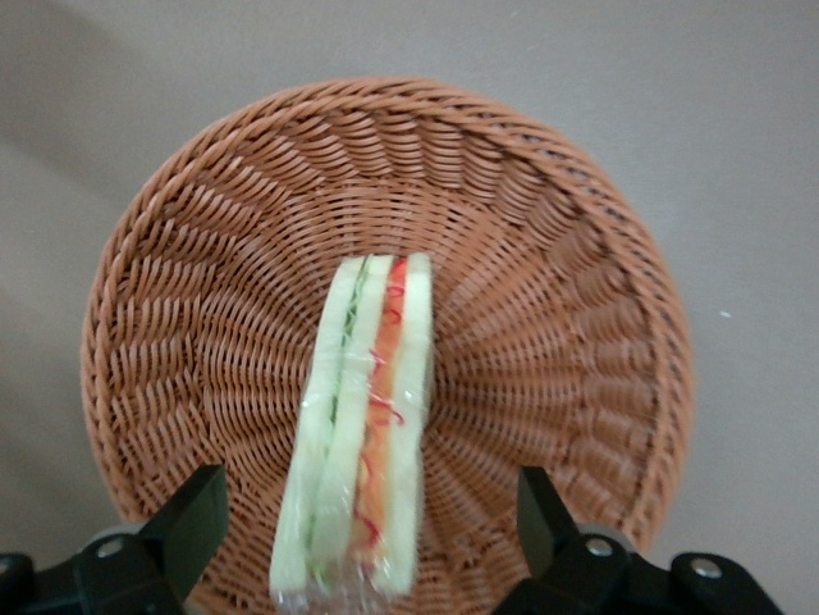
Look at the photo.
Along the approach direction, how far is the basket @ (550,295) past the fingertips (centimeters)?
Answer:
10.5 centimeters.
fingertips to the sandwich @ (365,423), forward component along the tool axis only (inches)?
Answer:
1.2 inches.
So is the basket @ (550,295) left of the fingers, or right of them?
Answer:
Right.
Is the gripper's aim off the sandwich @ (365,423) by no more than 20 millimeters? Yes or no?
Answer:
Yes.
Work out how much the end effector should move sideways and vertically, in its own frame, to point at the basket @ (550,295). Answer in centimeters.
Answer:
Right: 8.5 centimeters, up: 4.5 centimeters.
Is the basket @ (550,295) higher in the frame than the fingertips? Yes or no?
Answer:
Yes.
